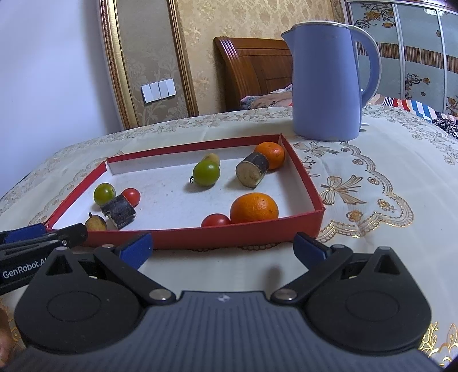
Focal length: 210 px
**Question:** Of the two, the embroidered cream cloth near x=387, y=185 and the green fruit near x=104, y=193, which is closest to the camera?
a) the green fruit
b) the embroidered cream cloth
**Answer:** b)

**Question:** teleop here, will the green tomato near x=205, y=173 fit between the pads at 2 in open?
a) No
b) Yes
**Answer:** b)

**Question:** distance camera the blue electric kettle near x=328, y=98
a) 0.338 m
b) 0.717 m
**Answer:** a)

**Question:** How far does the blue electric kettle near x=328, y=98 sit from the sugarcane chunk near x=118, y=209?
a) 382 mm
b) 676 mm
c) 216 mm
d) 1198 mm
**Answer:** a)

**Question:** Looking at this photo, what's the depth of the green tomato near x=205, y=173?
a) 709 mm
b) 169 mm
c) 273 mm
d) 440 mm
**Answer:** c)

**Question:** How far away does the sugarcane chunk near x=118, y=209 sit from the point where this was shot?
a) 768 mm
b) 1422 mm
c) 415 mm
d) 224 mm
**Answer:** d)

